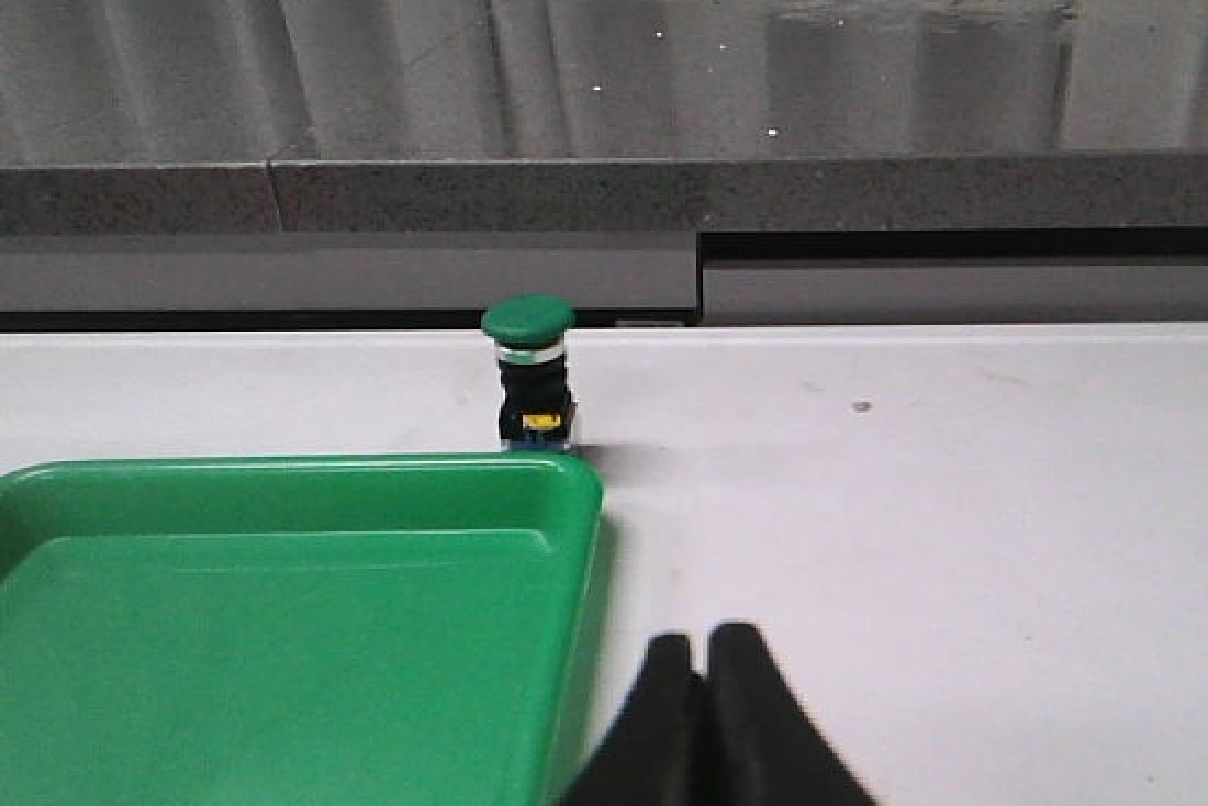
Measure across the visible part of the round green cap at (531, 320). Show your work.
Real size ≈ 3.6 cm
Opposite edges: (484, 320), (574, 320)
Apparent size = 574 - 484 = 90 px
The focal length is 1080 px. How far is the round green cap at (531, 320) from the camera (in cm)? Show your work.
Depth = focal length × real size / apparent size = 1080 × 3.6 / 90 = 43.2 cm
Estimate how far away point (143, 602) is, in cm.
40.9
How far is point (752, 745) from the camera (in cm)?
8.8
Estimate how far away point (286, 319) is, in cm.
63.0
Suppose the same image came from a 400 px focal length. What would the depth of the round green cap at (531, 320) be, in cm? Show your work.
Depth = focal length × real size / apparent size = 400 × 3.6 / 90 = 16.0 cm
